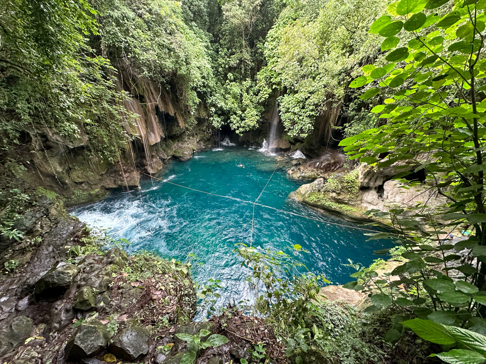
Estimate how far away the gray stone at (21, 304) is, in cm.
237.3
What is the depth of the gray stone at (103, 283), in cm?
259.6
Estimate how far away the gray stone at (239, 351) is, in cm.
158.3
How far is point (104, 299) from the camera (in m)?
2.42
